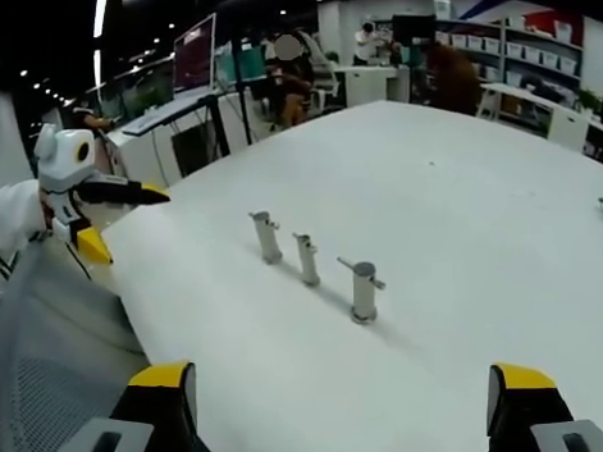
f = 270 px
**does the spot at pixel x=215, y=315 sit further than 0.1 m away from the lens
Yes or no?**
yes

**Work out which of the spot at pixel x=355, y=81 and the spot at pixel x=554, y=177 is closer to the camera.**
I'd say the spot at pixel x=554, y=177.

**For my depth test, please say which of the spot at pixel x=352, y=96 and the spot at pixel x=205, y=150 is the farther object.**
It would be the spot at pixel x=352, y=96.

**Tell me the distance from the viewpoint to the spot at pixel x=402, y=96.**
The depth is 3.46 m.

**Give me the range from the camera to the spot at pixel x=488, y=40.**
I'd say 3.05 m.

